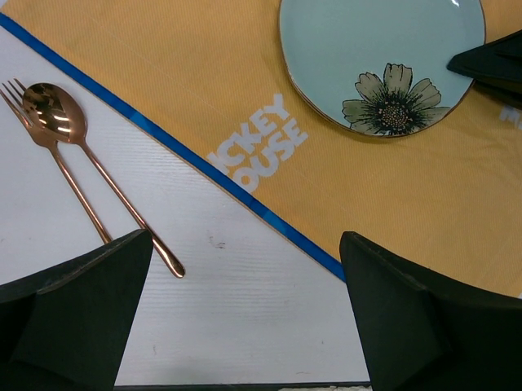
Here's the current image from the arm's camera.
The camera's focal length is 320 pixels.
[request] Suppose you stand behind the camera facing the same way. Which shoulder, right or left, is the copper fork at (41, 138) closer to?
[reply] left
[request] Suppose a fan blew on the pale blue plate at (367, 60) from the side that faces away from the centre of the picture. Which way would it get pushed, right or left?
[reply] left
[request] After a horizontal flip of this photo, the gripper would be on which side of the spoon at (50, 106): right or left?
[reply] left
